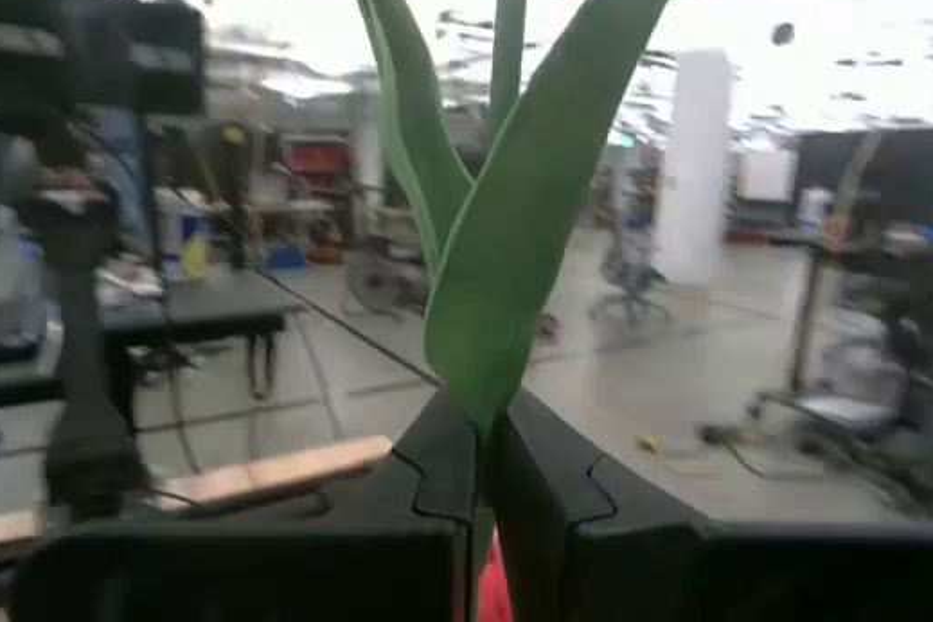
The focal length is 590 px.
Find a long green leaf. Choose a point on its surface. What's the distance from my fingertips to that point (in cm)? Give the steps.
Where the fingertips would meet: at (479, 400), depth ~ 10.9 cm
Long green leaf: at (518, 214), depth ~ 8.9 cm
Forward = object depth - fingertip depth = 8.9 - 10.9 = -2.0 cm
Right of the fingertips ~ 0.4 cm
Down from the fingertips ~ -3.2 cm
Straight-line distance = sqrt(forward**2 + right**2 + down**2) = sqrt((-2.0)**2 + 0.4**2 + (-3.2)**2) = 3.8 cm
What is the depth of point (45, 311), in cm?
126.9
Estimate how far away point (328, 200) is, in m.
5.441
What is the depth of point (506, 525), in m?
0.085
